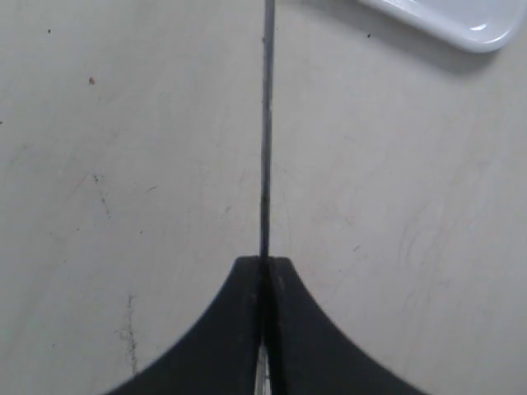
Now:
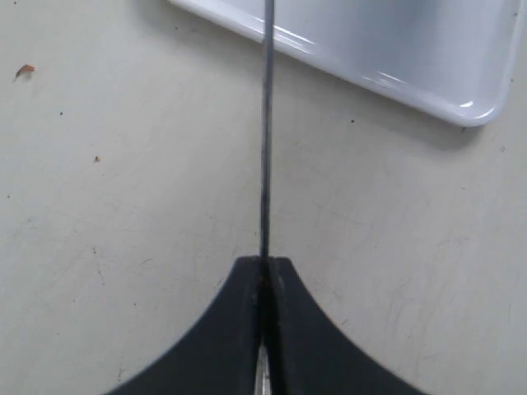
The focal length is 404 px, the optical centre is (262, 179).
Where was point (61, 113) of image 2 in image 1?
[49, 31]
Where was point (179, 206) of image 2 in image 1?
[181, 131]
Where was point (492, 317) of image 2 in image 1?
[509, 243]
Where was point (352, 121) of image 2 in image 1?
[368, 36]
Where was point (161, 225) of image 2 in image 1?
[164, 151]
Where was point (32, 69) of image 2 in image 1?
out of view
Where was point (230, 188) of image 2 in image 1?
[236, 112]
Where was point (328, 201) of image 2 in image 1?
[340, 125]
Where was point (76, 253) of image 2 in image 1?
[77, 181]
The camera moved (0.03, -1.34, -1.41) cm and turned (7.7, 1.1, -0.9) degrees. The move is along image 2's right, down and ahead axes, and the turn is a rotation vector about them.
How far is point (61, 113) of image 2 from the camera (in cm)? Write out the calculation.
Same point in image 1: (49, 31)
Lens distortion: small
Corrected for the turn = (49, 31) rotated by (-7.7, -1.1, 0.9) degrees = (49, 86)
Shift in y = 86 - 113 = -27 px
Pixels from centre = 86 - 179 = -93 px
Depth = (focal length * move down - pixels from centre * move ahead) / shift = (404 * (-1.34) - (-93) * (-1.41)) / (-27) = (-541.36 - 131.13) / (-27) = -672.49 / (-27) = 24.9 cm
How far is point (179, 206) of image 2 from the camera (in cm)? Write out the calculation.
Same point in image 1: (181, 131)
Lens distortion: small
Corrected for the turn = (181, 131) rotated by (-7.7, -1.1, 0.9) degrees = (174, 184)
Shift in y = 184 - 206 = -22 px
Pixels from centre = 184 - 179 = 5 px
Depth = (focal length * move down - pixels from centre * move ahead) / shift = (404 * (-1.34) - 5 * (-1.41)) / (-22) = (-541.36 - (-7.05)) / (-22) = -534.31 / (-22) = 24.3 cm
